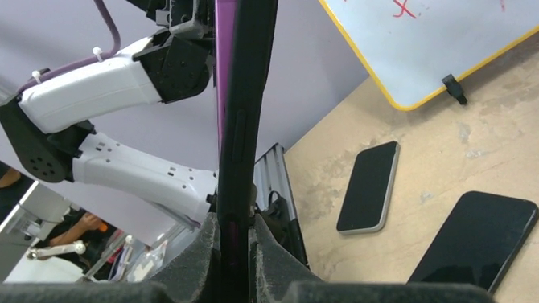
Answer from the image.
In the left-right direction, the phone at (480, 238) is displaced from the claw by 9.0 inches right.
The along-axis distance from the fingertips to the phone at (480, 238) works out to 3.2 inches.
